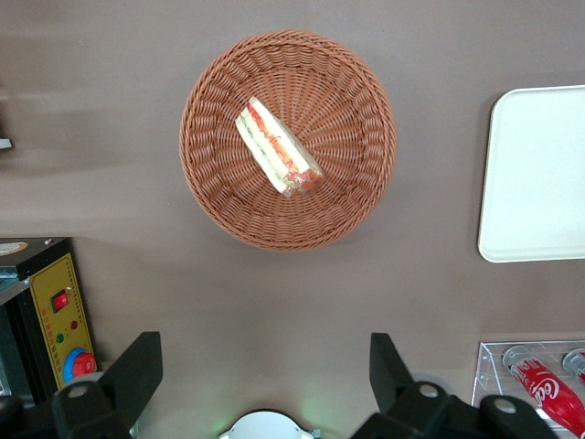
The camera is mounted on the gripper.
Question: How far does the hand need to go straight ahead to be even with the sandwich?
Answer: 29.2 cm

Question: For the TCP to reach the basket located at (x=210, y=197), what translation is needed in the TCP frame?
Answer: Left: 10.8 cm, up: 3.3 cm, forward: 36.0 cm

